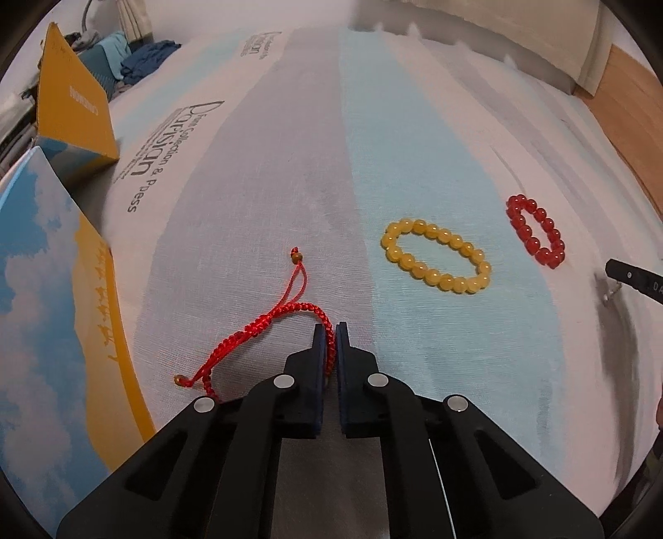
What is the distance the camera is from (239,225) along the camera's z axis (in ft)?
0.56

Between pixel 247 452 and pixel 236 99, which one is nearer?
pixel 247 452

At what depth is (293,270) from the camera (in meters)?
0.15

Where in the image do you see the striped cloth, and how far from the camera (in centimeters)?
(256, 186), 19.4 centimeters

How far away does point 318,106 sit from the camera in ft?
0.94

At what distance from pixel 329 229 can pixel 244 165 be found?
11.2 centimetres

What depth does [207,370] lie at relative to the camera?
0.11 meters

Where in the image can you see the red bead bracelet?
[536,231]

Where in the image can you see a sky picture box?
(46, 298)

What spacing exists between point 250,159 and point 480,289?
22.1 cm

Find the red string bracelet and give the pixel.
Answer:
(264, 336)

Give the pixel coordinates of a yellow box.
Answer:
[75,112]

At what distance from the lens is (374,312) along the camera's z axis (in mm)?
141

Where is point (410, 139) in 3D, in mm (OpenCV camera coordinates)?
(90, -147, 246)

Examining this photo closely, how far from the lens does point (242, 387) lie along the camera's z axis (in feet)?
0.37

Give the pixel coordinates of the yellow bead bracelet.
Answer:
[436,256]

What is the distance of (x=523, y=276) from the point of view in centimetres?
15.6

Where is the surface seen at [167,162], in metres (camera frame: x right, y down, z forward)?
(-0.179, -0.121, 0.220)

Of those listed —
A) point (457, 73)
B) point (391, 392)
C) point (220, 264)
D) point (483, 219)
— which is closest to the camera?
point (391, 392)

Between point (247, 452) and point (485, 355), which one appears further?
point (485, 355)

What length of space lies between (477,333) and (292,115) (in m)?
0.30

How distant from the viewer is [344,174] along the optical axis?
20.4 cm

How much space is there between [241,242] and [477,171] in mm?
243
